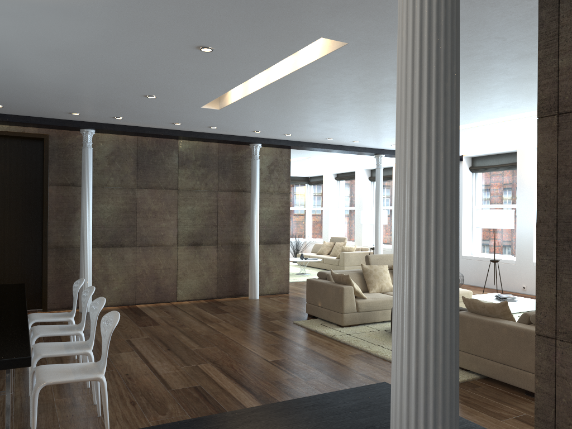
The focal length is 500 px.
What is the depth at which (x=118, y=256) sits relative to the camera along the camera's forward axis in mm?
8366

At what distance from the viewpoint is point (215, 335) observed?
6.43 meters

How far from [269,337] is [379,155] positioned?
220 inches

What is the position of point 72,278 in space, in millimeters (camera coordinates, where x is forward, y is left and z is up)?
(8021, 3460, -1036)

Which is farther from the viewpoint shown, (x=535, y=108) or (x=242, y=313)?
(x=242, y=313)

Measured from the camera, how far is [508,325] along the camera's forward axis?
4.53 metres

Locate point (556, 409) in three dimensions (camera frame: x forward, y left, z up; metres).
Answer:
(2.22, -1.21, -0.87)

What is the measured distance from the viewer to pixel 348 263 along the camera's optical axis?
43.9ft

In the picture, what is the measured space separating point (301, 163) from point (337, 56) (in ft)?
29.8

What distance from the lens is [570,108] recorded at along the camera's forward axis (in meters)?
2.17

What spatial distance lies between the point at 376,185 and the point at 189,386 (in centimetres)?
713

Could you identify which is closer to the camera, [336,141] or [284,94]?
[284,94]

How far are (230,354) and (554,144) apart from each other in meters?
4.22

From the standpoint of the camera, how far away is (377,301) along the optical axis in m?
7.11

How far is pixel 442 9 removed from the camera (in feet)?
4.08

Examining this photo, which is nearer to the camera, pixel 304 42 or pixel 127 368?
pixel 304 42

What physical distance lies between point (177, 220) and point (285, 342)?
3.67 meters

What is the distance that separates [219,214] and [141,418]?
565 cm

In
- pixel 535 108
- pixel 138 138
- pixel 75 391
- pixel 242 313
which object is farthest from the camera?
pixel 138 138

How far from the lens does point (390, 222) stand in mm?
14402

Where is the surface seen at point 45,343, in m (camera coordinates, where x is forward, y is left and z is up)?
(4.23, 2.05, -1.10)

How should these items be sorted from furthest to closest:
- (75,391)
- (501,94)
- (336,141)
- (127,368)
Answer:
(336,141) > (501,94) > (127,368) > (75,391)

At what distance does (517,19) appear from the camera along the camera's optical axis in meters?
3.58
